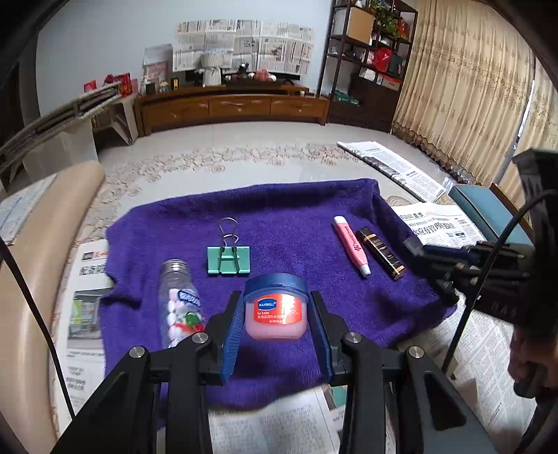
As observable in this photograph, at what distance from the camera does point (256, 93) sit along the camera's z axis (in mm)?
1580

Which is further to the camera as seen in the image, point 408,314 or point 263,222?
point 263,222

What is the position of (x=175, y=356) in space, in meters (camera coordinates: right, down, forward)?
(-0.035, 0.040, 0.062)

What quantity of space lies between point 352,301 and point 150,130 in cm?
203.0

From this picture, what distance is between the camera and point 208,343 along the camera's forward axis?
0.072 metres

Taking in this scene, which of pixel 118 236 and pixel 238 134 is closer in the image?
pixel 118 236

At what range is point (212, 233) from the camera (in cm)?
23.6

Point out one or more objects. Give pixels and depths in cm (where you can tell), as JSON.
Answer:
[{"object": "small pink balm jar", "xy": [275, 307], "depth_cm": 10.4}, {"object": "purple towel", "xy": [285, 217], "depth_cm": 26.7}, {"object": "green binder clip", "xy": [228, 260], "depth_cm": 20.1}, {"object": "pink pen", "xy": [350, 246], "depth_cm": 23.0}, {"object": "clear candy bottle", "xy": [178, 300]}, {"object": "dark brown tube", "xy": [379, 253], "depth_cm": 23.1}]

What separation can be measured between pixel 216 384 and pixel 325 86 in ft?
8.737

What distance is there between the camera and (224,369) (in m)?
0.065

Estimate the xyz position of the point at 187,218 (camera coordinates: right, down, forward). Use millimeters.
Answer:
(-102, -28, 234)

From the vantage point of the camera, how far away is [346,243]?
0.235 meters

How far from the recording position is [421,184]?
41.0 cm

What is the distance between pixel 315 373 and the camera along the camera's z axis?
122 millimetres

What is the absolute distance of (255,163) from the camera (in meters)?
0.369

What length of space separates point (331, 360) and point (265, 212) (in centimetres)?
21.7

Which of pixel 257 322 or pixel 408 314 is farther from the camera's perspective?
pixel 408 314

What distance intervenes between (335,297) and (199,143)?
1.546 m
